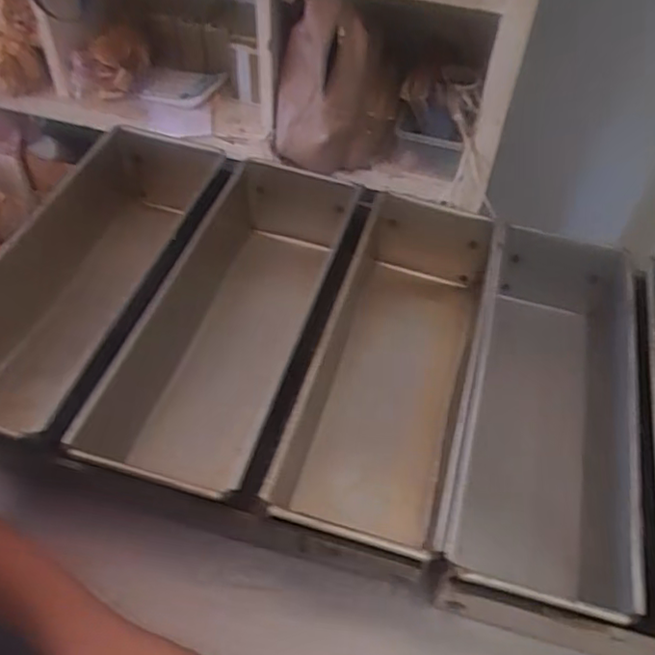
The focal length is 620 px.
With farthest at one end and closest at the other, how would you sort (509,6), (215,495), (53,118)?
(53,118)
(509,6)
(215,495)

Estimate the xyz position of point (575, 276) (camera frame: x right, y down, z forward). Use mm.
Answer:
(233, -47, 564)

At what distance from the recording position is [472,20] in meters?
0.981

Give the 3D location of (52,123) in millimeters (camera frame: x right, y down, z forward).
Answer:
(-577, -429, 1333)

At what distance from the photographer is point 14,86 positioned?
4.005 ft

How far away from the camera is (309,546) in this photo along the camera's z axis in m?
0.418

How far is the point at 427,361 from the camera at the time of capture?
54.5 cm

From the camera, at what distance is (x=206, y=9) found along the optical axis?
123.3 centimetres

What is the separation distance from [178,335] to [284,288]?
112 mm

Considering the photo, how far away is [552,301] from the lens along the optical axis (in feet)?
1.950

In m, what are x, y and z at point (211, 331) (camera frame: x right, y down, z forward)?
(-0.111, 0.004, 0.600)

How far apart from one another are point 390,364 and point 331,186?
17.9cm

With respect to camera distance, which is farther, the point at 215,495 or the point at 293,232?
the point at 293,232

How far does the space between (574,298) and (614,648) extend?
30.5 cm

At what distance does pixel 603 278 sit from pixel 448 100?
0.720m

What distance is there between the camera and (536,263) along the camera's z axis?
1.880 ft

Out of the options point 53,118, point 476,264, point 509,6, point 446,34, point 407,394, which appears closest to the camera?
point 407,394

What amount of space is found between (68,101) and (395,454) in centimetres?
107.7

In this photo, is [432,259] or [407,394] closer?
[407,394]

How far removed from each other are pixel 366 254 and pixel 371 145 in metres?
0.582

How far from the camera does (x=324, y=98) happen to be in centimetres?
105.5

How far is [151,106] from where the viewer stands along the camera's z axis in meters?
1.265

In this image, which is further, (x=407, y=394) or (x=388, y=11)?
(x=388, y=11)
